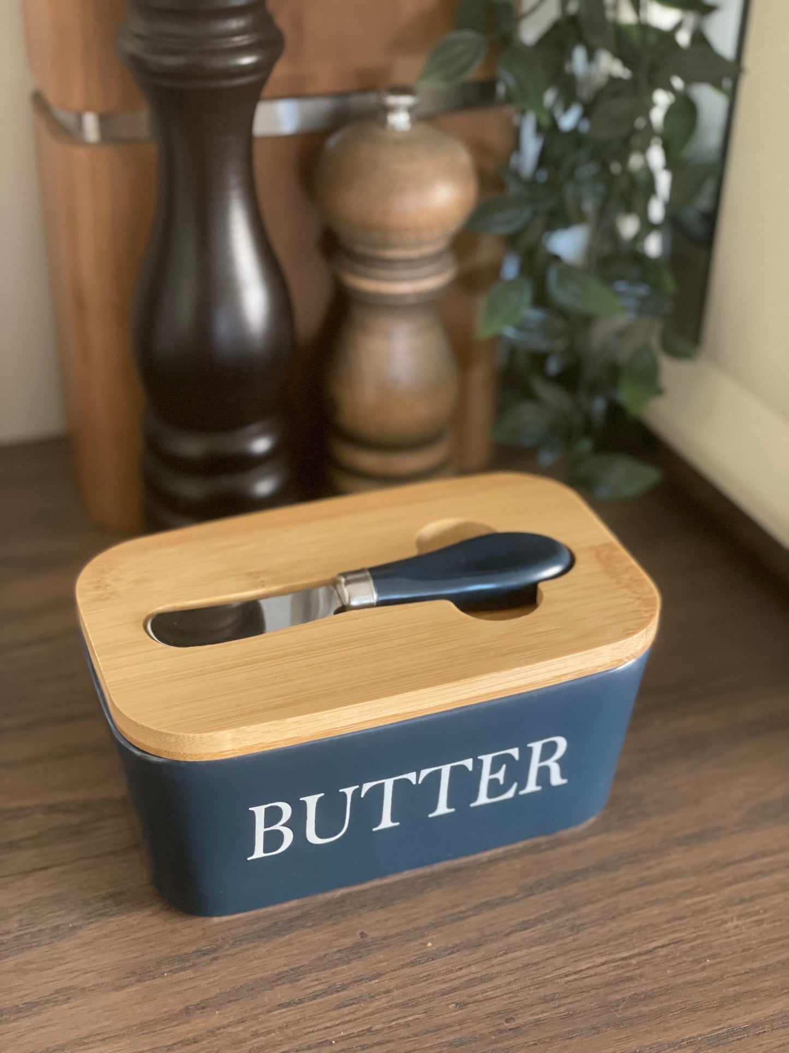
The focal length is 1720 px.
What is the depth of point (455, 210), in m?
0.59
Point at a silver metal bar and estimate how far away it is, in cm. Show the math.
Position in the image: (273, 112)
Edge pixels: (59, 128), (501, 99)
Size in pixels = sqrt((501 - 59)**2 + (128 - 99)**2) = 443 px
Real size ~ 15.5 cm
Distance from the camera = focal length * real size / size in pixels = 1720 * 15.5 / 443 = 60.2 cm
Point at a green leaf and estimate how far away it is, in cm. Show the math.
Position in the image: (614, 475)
Edge pixels: (571, 473), (660, 477)
Size in pixels = sqrt((660 - 571)**2 + (477 - 473)**2) = 89 px
Real size ~ 3.4 cm
Distance from the camera = focal length * real size / size in pixels = 1720 * 3.4 / 89 = 65.7 cm
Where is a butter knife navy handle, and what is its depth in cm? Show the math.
Position in the image: (474, 573)
Edge pixels: (375, 586), (571, 558)
Size in pixels = sqrt((571 - 375)**2 + (586 - 558)**2) = 198 px
Real size ~ 6.0 cm
Distance from the camera = focal length * real size / size in pixels = 1720 * 6.0 / 198 = 52.1 cm
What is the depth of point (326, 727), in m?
0.47
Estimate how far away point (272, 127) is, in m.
0.60
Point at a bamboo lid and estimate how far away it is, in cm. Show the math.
Position in the image: (350, 642)
Edge pixels: (89, 651), (645, 579)
Size in pixels = sqrt((645 - 89)**2 + (651 - 579)**2) = 561 px
Real size ~ 16.3 cm
Distance from the camera = focal length * real size / size in pixels = 1720 * 16.3 / 561 = 50.0 cm
